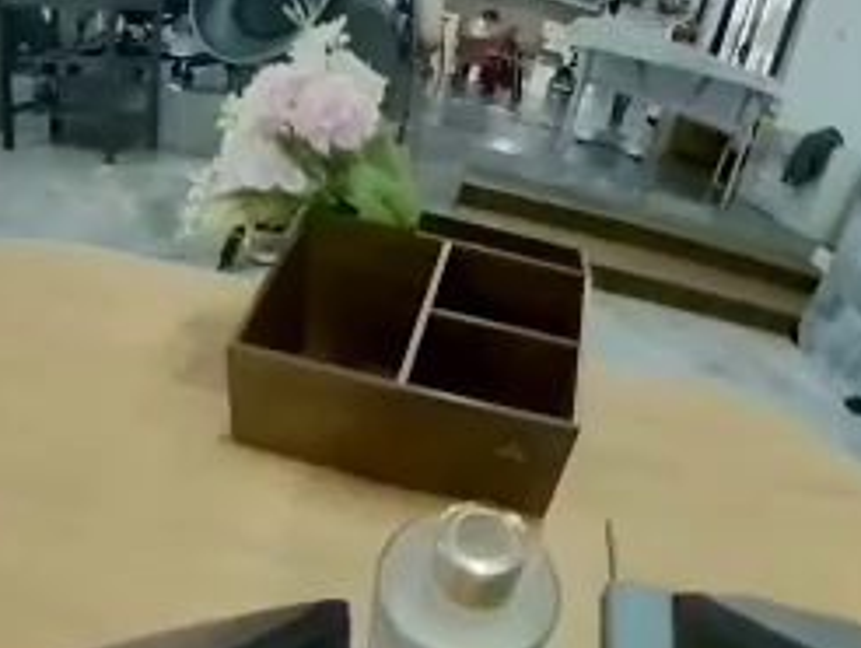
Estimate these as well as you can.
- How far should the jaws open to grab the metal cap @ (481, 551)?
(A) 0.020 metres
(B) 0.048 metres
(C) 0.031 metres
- C
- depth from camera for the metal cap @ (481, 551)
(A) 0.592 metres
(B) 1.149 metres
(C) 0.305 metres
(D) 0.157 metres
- D
